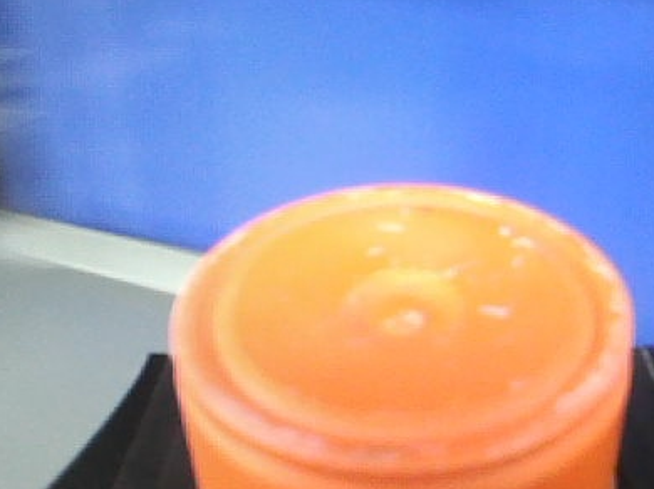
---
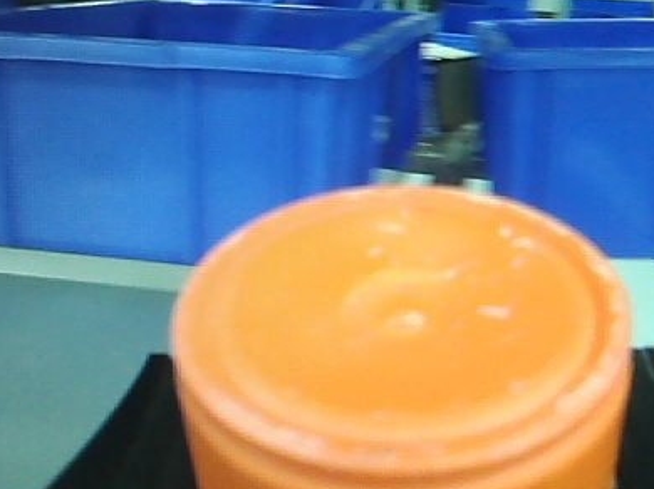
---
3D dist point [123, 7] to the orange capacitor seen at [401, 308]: 80.4 cm
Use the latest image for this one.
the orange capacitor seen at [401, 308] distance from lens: 8.4 cm
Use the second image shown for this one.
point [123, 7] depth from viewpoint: 82.3 cm
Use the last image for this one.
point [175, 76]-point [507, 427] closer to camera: point [507, 427]
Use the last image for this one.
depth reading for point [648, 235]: 65.4 cm
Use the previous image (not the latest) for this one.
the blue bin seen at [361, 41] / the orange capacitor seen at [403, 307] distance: 22.4 cm
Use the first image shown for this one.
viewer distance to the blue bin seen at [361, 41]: 28.9 cm
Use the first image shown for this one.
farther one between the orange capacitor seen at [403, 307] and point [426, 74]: point [426, 74]
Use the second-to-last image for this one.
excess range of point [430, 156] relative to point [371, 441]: 23.3 cm
